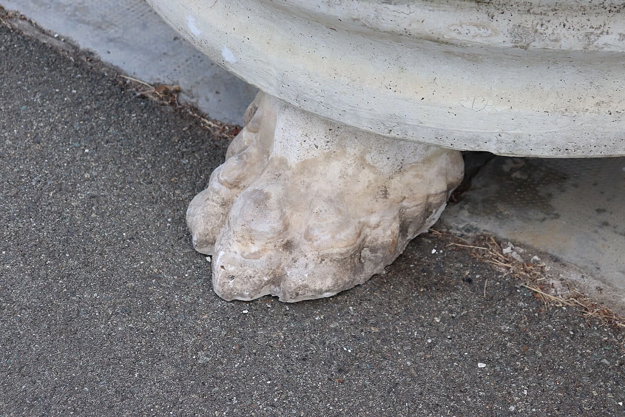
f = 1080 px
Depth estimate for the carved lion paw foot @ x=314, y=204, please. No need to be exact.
105 centimetres
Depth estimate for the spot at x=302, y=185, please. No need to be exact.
106 centimetres
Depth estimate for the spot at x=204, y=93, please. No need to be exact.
135 centimetres
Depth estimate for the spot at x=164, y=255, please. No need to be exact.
111 centimetres
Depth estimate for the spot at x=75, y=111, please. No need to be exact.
130 centimetres
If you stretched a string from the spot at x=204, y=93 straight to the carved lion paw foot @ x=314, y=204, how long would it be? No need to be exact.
35 centimetres
